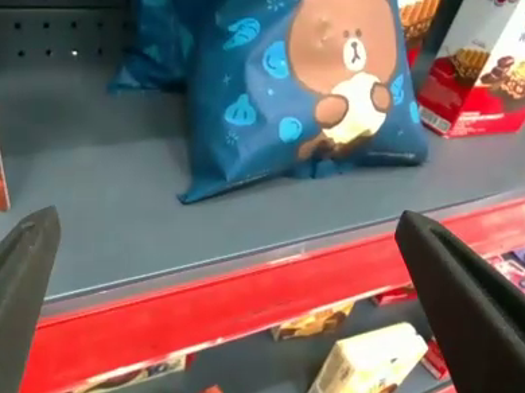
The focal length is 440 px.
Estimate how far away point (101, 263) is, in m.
0.242
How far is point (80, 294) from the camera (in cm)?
22.3
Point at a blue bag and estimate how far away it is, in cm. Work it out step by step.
Position in the image: (304, 113)
Opposite edges: (189, 102), (407, 65)
Span in pixels = √((407 - 189)² + (102 - 65)²) = 221 px
Physical span ≈ 15.5 cm
Distance from the camera = focal length × physical span / span in pixels = 440 × 15.5 / 221 = 30.9 cm
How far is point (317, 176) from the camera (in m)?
0.327
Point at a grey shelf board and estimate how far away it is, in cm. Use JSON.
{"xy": [92, 143], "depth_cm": 33.9}
